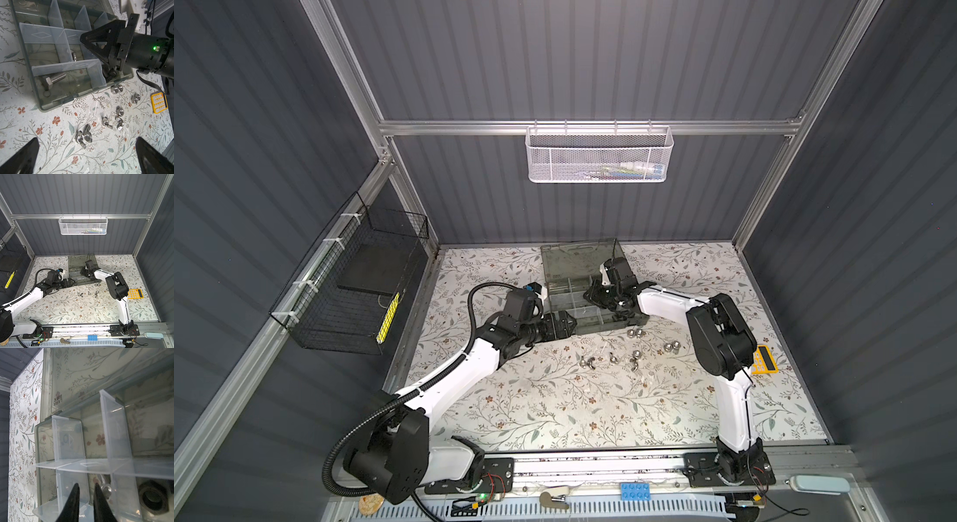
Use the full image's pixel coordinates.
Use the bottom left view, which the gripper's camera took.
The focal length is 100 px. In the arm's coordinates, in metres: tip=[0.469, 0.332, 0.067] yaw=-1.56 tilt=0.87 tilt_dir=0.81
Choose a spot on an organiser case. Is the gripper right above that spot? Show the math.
Organiser case: pixel (37, 438)
Spot straight below the gripper: (110, 474)
Gap right in the image ≈ -0.119 m
Gap up in the image ≈ 0.049 m
Image right, in the arm's axes = (cos(yaw), sin(yaw)) = (cos(-1.56), sin(-1.56)) = (0.011, -1.000)
Image up, in the arm's axes = (-sin(yaw), cos(yaw)) = (1.000, 0.011)
Move = gap right × image right + gap up × image up = -0.119 × (0.011, -1.000) + 0.049 × (1.000, 0.011) = (0.048, 0.120) m
New position = tip + move = (0.469, 0.332) + (0.048, 0.120) = (0.517, 0.452) m
Length of the move = √(0.048² + 0.120²) = 0.129 m
Lined up (within 0.02 m)? 0.129 ≥ 0.02, so no
